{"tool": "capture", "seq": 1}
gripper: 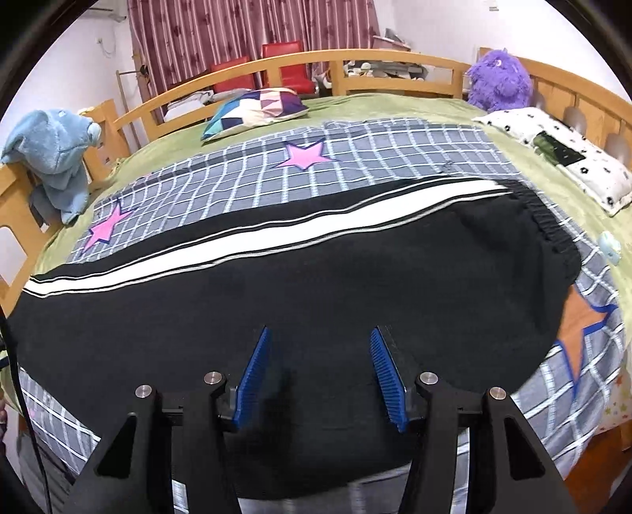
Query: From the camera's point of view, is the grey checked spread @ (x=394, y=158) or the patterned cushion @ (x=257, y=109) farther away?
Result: patterned cushion
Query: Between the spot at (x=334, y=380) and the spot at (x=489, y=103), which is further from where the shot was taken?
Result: spot at (x=489, y=103)
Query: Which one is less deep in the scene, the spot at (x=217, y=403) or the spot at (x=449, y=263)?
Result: spot at (x=217, y=403)
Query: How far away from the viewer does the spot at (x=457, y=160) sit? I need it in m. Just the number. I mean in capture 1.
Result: 0.375
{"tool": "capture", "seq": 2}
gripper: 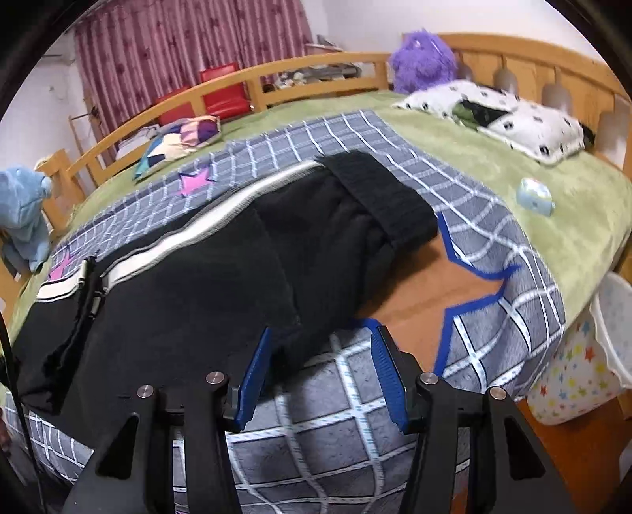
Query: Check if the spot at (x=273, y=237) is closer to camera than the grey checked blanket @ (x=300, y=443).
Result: no
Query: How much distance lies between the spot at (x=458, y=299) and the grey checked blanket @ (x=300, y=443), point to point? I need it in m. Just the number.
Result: 0.147
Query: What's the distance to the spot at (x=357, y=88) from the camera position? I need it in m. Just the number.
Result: 1.020
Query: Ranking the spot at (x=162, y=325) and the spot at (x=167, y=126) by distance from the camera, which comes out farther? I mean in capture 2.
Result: spot at (x=167, y=126)
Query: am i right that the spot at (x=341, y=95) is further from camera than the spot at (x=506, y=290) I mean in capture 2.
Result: yes
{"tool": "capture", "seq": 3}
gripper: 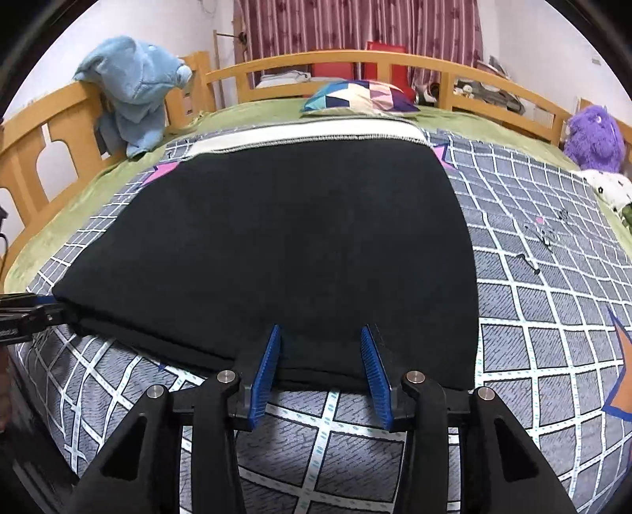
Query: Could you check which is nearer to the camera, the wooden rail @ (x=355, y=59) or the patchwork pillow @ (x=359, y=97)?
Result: patchwork pillow
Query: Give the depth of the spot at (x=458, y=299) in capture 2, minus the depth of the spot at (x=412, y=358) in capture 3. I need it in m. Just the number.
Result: 0.054
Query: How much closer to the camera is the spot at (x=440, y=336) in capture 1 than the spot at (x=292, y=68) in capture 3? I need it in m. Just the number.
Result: 1.557
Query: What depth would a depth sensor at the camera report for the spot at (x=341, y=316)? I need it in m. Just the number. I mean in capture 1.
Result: 0.181
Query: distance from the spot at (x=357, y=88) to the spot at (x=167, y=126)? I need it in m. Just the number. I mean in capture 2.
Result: 1.570
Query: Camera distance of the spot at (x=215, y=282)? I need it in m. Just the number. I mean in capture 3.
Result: 0.133
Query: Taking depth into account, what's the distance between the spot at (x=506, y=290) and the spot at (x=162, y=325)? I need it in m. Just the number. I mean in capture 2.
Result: 0.279
